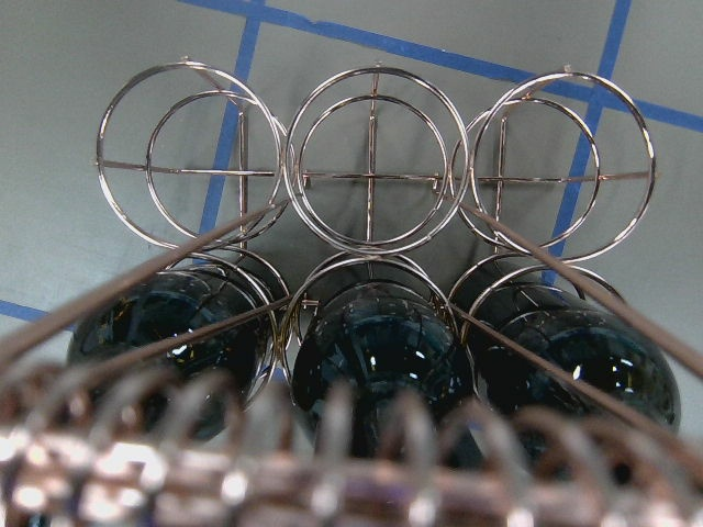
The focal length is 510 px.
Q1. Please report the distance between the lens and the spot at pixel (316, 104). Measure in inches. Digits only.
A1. 13.5

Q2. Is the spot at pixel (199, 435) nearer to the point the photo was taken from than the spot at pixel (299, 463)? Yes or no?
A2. No.

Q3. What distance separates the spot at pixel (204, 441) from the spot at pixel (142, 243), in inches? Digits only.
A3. 8.0

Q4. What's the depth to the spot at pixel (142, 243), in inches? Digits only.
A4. 13.9

